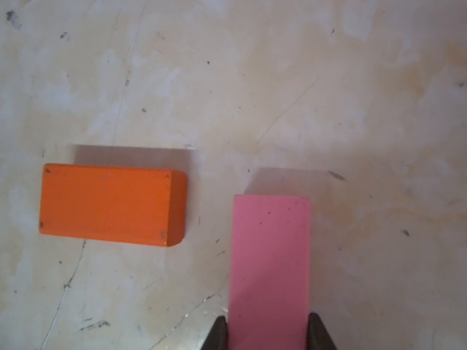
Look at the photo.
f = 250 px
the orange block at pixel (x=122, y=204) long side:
0.062 metres
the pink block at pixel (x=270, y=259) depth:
0.087 metres
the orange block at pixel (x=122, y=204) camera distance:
0.100 metres
